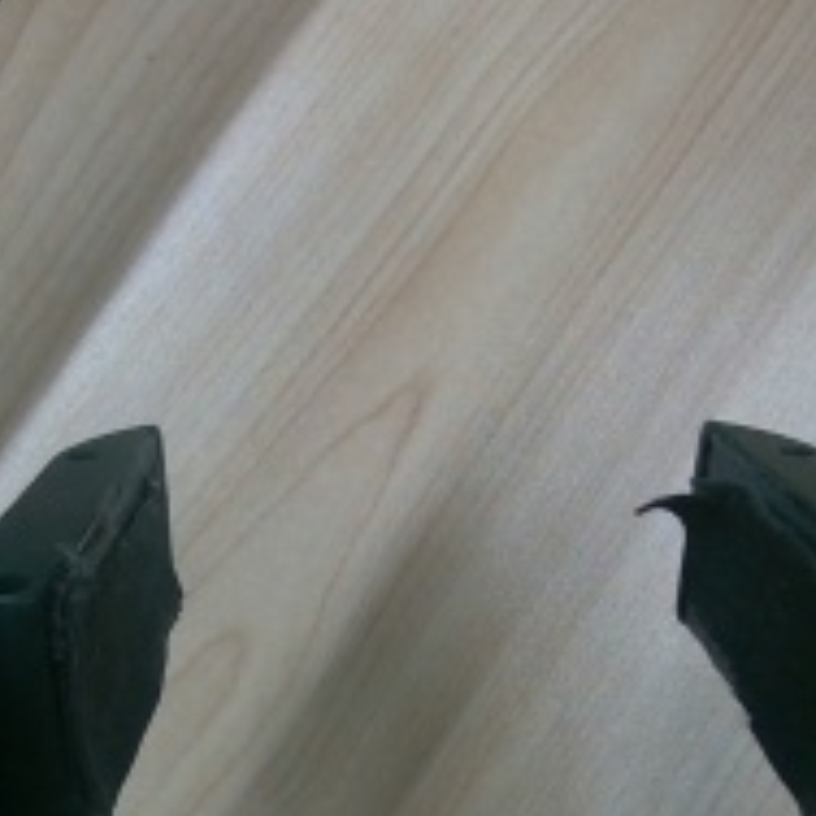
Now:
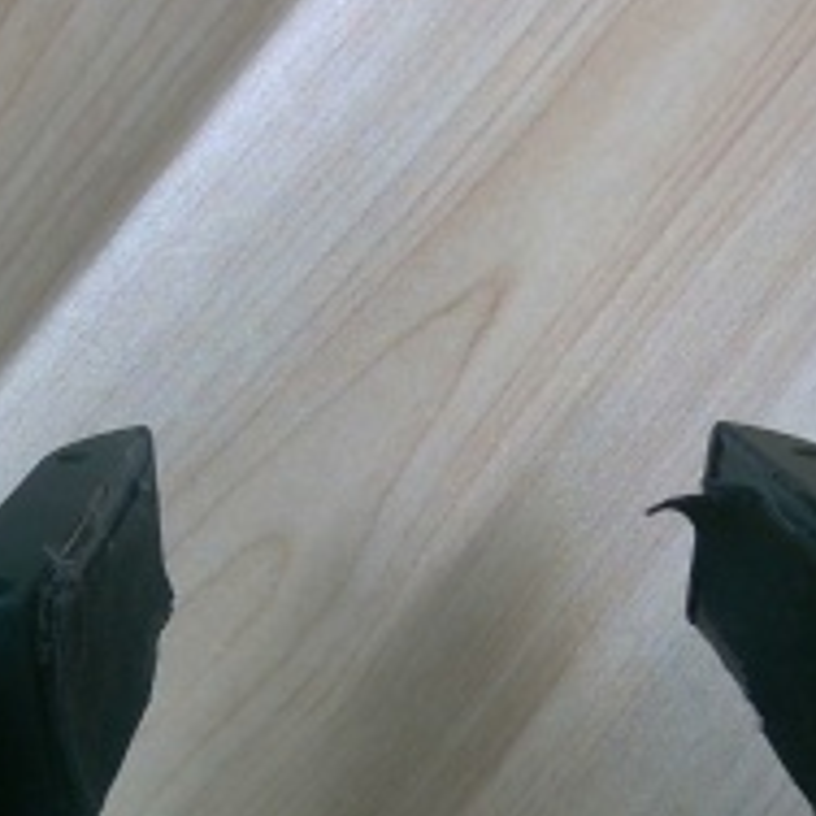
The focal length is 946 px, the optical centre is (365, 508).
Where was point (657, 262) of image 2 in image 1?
[561, 359]
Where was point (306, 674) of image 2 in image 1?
[269, 757]
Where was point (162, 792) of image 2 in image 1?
out of view
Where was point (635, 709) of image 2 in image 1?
[567, 765]
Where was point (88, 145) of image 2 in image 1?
[36, 283]
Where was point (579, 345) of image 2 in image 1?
[496, 439]
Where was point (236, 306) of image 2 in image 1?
[182, 423]
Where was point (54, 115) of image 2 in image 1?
[2, 256]
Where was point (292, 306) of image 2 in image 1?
[234, 420]
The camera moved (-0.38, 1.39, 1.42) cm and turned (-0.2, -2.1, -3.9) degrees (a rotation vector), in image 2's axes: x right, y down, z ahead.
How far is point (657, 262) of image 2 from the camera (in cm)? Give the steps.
Match in image 1: (561, 359)
Lens distortion: small
With the camera's turn undone = (561, 359) rotated by (0.2, 2.1, 3.9) degrees = (607, 369)
Shift in y = 369 - 262 = 107 px
Pixels from centre = 369 - 508 = -139 px
Depth = (focal length × move down - pixels from centre × move ahead) / shift = (946 × 1.39 - (-139) × 1.42) / 107 = (1314.94 - (-197.38)) / 107 = 1512.32 / 107 = 14.1 cm
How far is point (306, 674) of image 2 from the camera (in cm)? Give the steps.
Match in image 1: (269, 757)
Lens distortion: small
With the camera's turn undone = (269, 757) rotated by (0.2, 2.1, 3.9) degrees = (287, 747)
Shift in y = 747 - 674 = 73 px
Pixels from centre = 747 - 508 = 239 px
Depth = (focal length × move down - pixels from centre × move ahead) / shift = (946 × 1.39 - 239 × 1.42) / 73 = (1314.94 - 339.38) / 73 = 975.56 / 73 = 13.4 cm
